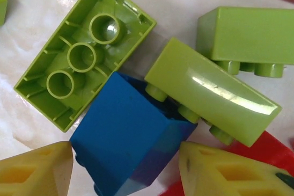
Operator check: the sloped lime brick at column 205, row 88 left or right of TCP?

right

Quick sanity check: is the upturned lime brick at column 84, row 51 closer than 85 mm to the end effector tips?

yes

